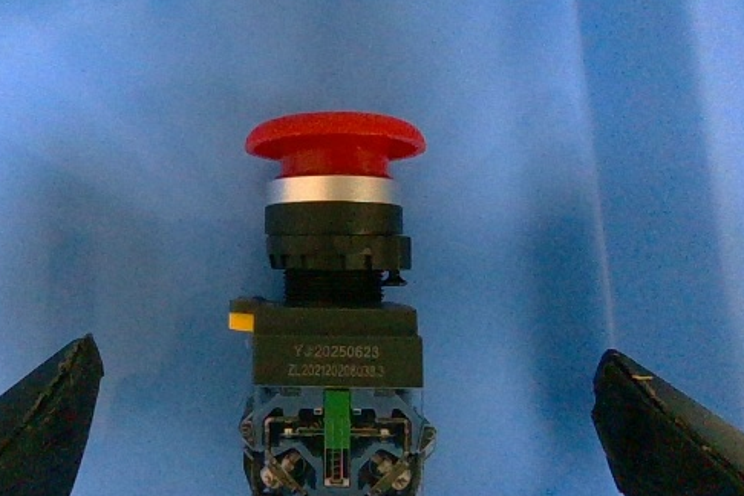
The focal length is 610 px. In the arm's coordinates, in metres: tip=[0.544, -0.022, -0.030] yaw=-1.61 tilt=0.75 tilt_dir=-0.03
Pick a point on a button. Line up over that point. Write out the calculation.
Button: pixel (332, 300)
Going straight down, the gripper lands at: (330, 345)
Offset right in the picture ≈ 0.002 m
Offset up in the picture ≈ 0.008 m
Picture right, in the arm's axes = (cos(yaw), sin(yaw)) = (cos(-1.61), sin(-1.61)) = (-0.039, -0.999)
Picture up, in the arm's axes = (-sin(yaw), cos(yaw)) = (0.999, -0.039)
Move = offset right × picture right + offset up × picture up = 0.002 × (-0.039, -0.999) + 0.008 × (0.999, -0.039) = (0.008, -0.002) m
Target = tip + move = (0.544, -0.022) + (0.008, -0.002) = (0.552, -0.024) m
Length of the move = √(0.008² + (-0.002)²) = 0.008 m
Lined up before the move (within 0.02 m)? 0.008 < 0.02, so yes
